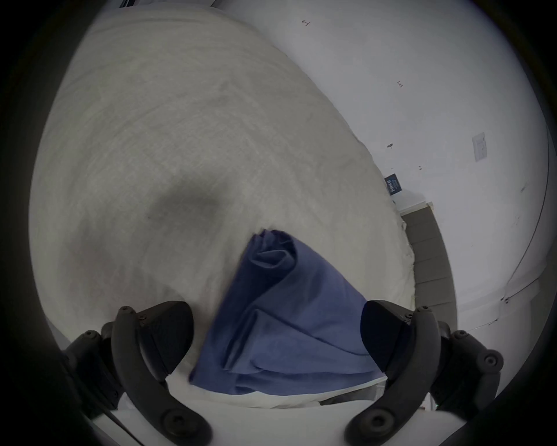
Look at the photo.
What's the depth of the point at (x=293, y=181) in this frame? Roughly is fine.
=> 19 cm
Looking at this photo, what's the depth of the point at (x=268, y=188)? Roughly is fine.
=> 15 cm
Let me know whether the point at (x=397, y=288) is farther from the camera than 70 cm. (Y/N)
=> N
how much further back is the point at (x=410, y=195) compared to the point at (x=200, y=284)
Roughly is fine.
=> 96 cm
Estimate the camera's range to the point at (x=369, y=148). Roughly is fine.
=> 94 cm
In the actual world, the point at (x=369, y=148) is how far from the point at (x=171, y=266)? Roughly is fine.
=> 122 cm
